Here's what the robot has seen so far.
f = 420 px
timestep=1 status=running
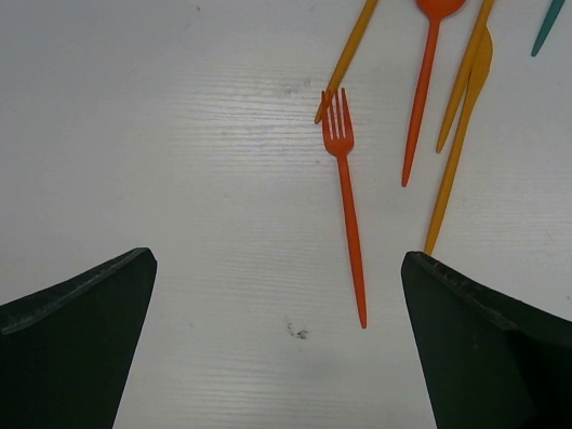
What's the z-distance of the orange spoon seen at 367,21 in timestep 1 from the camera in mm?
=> 320 millimetres.
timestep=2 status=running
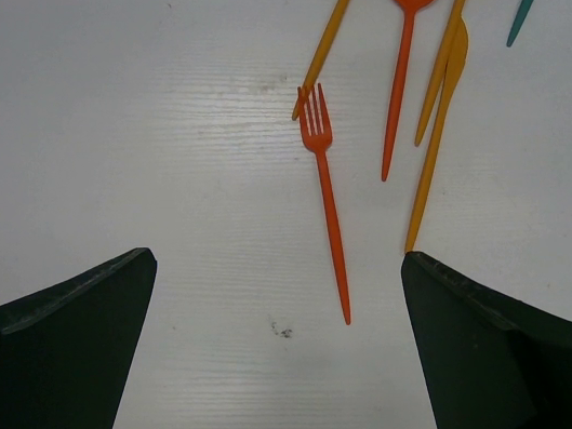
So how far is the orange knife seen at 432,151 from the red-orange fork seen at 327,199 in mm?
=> 86 millimetres.
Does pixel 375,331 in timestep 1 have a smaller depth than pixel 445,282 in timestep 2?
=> No.
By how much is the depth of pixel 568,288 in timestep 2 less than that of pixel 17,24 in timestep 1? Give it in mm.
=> 45 millimetres.
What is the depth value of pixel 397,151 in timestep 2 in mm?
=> 313 millimetres.
